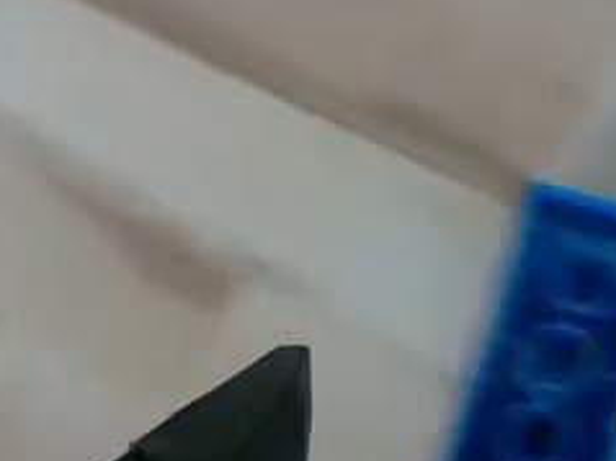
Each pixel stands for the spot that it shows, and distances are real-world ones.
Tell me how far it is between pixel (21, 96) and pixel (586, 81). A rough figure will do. Approx. 0.16 m.
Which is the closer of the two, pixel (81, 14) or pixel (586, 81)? Pixel (586, 81).
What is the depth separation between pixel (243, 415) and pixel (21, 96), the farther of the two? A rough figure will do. Approx. 0.17 m.
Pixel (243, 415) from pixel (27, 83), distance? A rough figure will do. Approx. 0.20 m.
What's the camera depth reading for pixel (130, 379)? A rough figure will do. Approx. 0.22 m.
